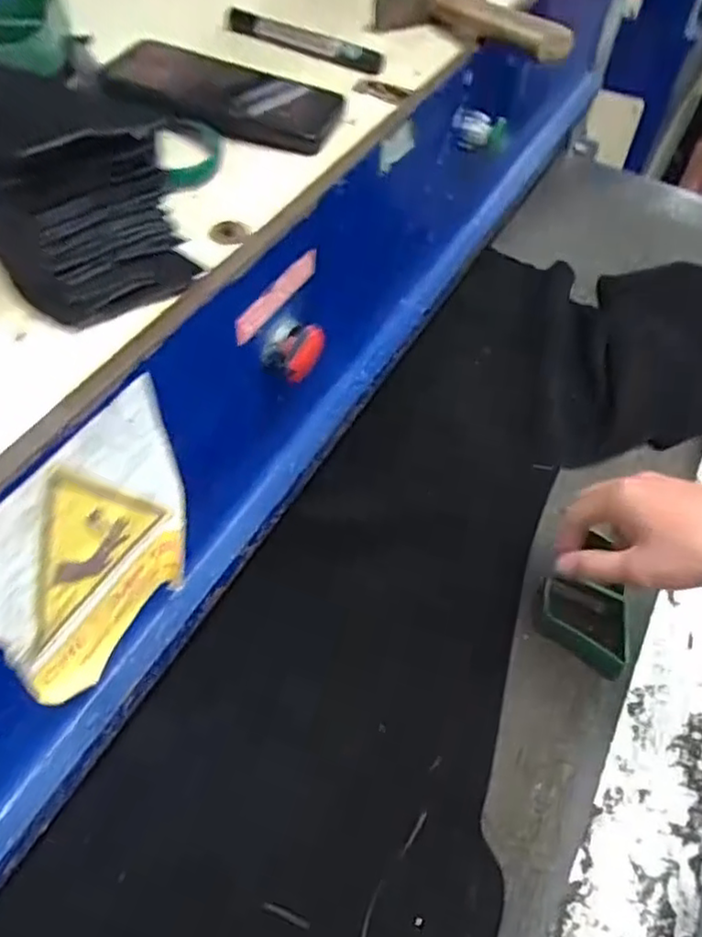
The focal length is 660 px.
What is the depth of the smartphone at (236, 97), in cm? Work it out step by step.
Edge pixels: (105, 64), (334, 130)
Real size across the view: about 16.2 cm
Size in the image = sqrt((334 - 105)^2 + (130 - 64)^2) = 238 px
Depth = focal length * real size / size in the image = 660 * 16.2 / 238 = 44.9 cm
